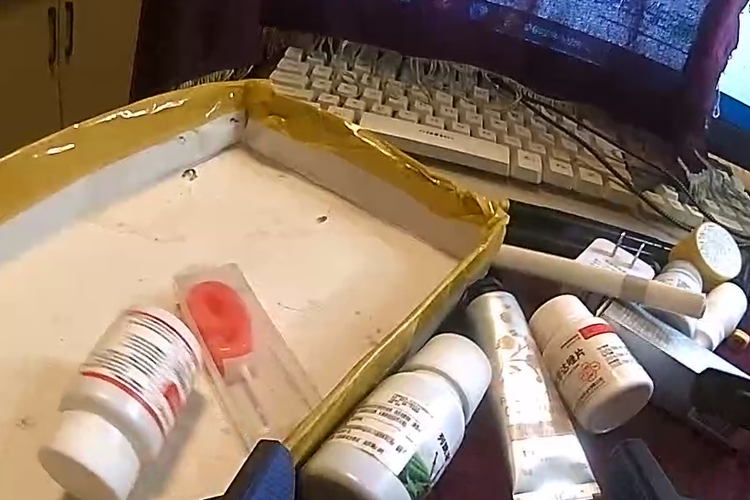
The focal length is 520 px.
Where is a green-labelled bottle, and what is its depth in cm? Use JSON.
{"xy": [392, 444], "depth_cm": 14.2}
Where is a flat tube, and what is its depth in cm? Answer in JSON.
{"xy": [529, 401], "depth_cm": 19.8}
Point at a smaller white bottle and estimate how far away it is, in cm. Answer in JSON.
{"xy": [589, 367], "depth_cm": 19.8}
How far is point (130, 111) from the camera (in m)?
0.225
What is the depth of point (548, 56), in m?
0.386
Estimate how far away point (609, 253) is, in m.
0.282
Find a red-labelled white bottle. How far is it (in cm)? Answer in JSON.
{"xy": [124, 401], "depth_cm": 12.5}
